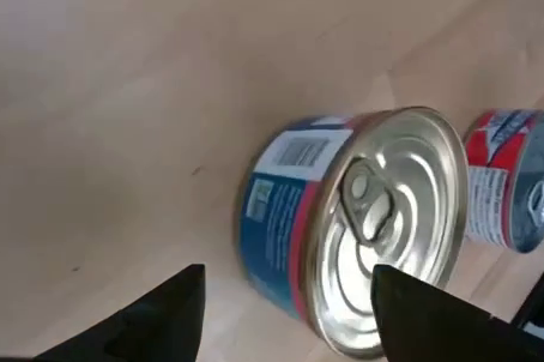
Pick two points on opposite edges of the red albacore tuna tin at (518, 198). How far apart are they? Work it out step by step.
Actual size ≈ 8.2 cm
Edges: (518, 109), (518, 251)
Apparent size = 251 - 109 = 142 px
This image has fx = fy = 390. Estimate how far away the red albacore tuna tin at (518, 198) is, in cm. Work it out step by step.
Distance = focal length · actual size / apparent size = 390 · 8.2 / 142 = 22.5 cm
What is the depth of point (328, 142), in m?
0.114
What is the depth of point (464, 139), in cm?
22.2
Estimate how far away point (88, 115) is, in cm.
9.8
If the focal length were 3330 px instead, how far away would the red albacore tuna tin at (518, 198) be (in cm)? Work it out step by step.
Distance = focal length · actual size / apparent size = 3330 · 8.2 / 142 = 192.3 cm
